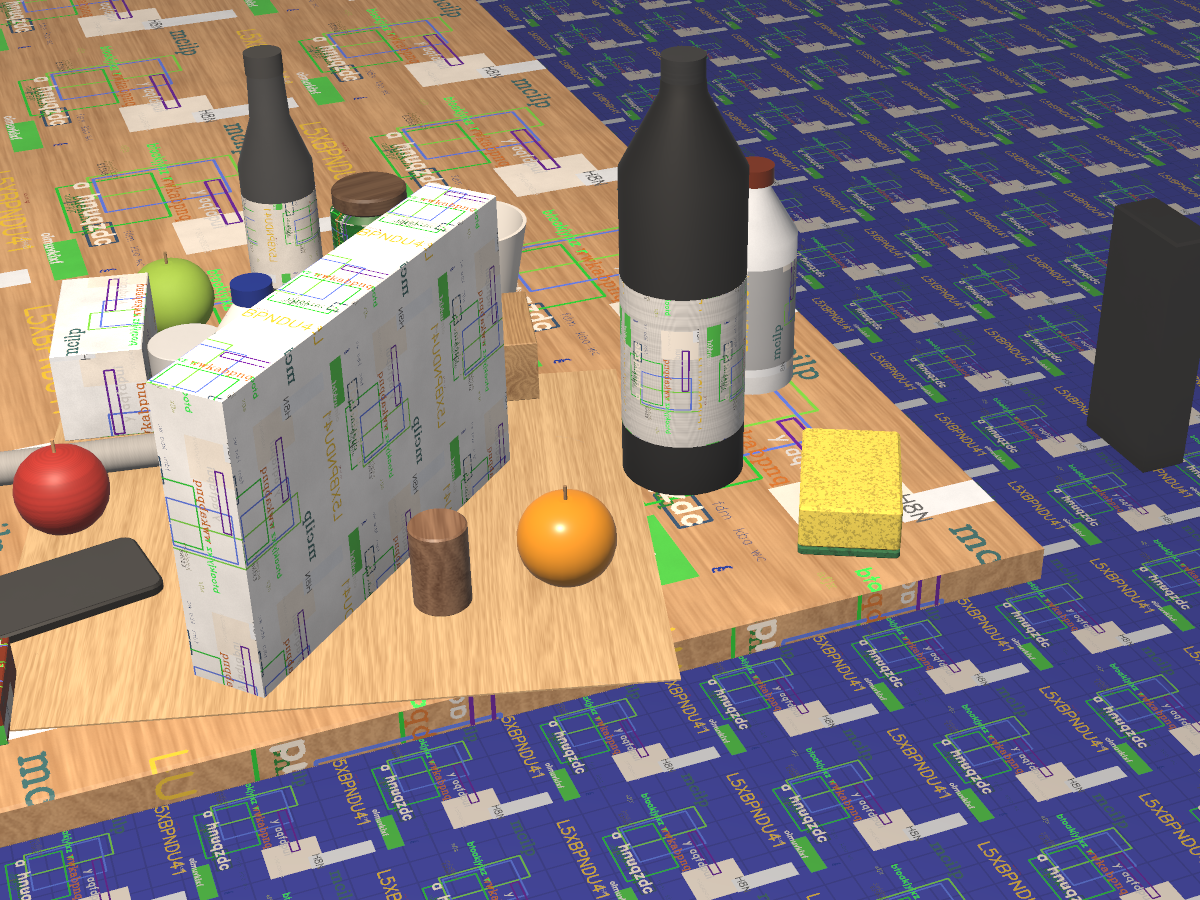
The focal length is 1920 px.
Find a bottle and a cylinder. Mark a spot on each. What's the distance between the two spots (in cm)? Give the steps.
Bottle: at (683, 288), depth ~ 127.6 cm
Cylinder: at (440, 562), depth ~ 122.1 cm
Difference in the image plane ~ 23.8 cm
Depth difference = 127.6 - 122.1 = 5.5 cm
Total distance = sqrt(difference in the image plane**2 + depth difference**2) = sqrt(23.8**2 + 5.5**2) = 24.4 cm
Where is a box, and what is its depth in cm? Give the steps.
Position in the image: (103, 356)
Edges: (50, 361), (147, 353)
Size in pixels = sqrt((147 - 50)**2 + (361 - 353)**2) = 97 px
Physical size ~ 7.0 cm
Depth = focal length * physical size / size in pixels = 1920 * 7.0 / 97 = 138.6 cm
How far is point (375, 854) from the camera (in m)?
2.339
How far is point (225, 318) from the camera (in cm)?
137.6
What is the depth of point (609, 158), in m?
1.885
